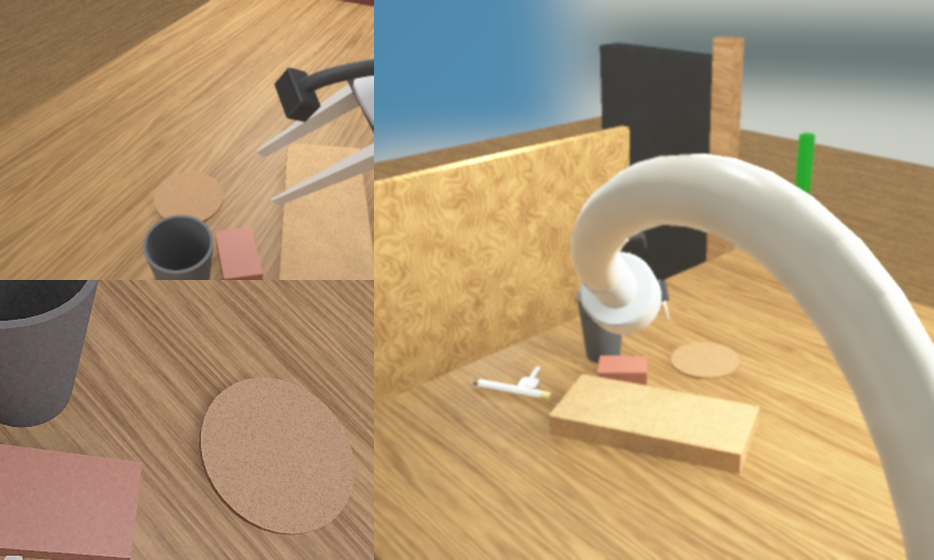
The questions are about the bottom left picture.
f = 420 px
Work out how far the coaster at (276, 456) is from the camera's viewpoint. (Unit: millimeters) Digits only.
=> 239
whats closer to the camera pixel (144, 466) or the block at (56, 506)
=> block at (56, 506)
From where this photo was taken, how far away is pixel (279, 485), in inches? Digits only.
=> 9.1
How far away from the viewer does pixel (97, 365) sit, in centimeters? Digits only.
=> 24.2
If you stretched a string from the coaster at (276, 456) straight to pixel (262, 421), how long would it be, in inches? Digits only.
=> 0.9
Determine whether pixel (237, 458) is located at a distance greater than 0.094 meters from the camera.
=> yes
